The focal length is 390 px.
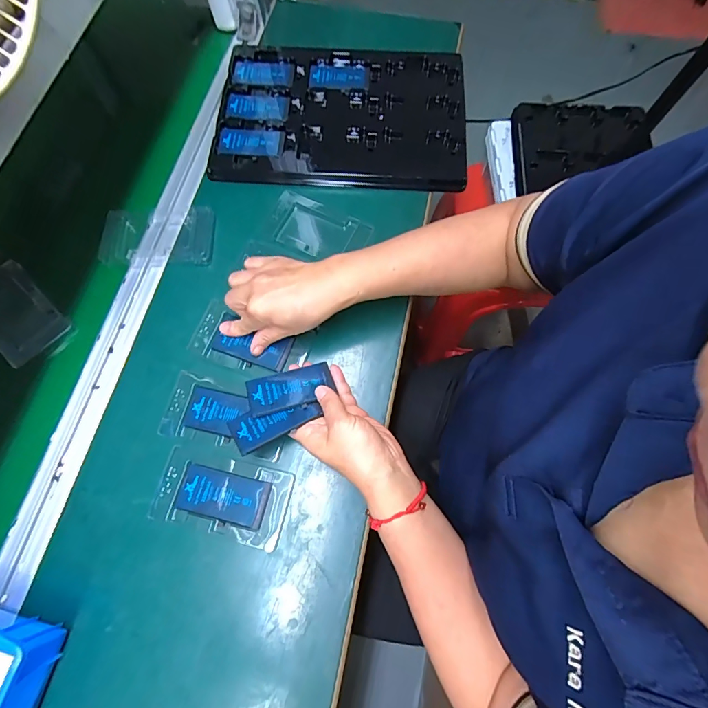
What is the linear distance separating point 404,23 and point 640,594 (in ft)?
2.538

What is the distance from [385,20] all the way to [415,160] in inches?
11.93

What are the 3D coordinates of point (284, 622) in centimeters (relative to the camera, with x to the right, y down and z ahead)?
(-6.3, 24.5, 35.8)

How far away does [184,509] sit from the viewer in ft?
1.249

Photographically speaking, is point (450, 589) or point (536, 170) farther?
point (536, 170)

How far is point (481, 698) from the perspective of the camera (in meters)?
0.313

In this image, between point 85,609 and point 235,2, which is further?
point 235,2

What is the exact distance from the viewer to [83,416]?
423 mm

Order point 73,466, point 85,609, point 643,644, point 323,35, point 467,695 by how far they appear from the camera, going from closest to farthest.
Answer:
point 643,644 < point 467,695 < point 85,609 < point 73,466 < point 323,35

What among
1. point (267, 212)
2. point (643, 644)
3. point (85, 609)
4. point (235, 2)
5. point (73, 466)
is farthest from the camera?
point (235, 2)

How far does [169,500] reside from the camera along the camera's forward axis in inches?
15.09

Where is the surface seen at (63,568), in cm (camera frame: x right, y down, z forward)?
(-27.7, 20.4, 37.5)

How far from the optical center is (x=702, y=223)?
190mm

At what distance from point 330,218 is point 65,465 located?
1.321 feet

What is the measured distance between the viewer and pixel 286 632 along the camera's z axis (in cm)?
35.6

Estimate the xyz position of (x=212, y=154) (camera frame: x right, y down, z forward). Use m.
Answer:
(-0.182, -0.256, 0.503)

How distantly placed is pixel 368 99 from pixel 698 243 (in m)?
0.483

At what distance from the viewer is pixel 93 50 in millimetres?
695

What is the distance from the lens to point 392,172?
0.496 m

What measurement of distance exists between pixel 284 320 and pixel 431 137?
0.335 meters

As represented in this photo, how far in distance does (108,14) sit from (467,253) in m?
0.748

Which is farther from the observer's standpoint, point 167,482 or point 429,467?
point 429,467

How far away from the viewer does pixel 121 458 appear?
0.402 meters
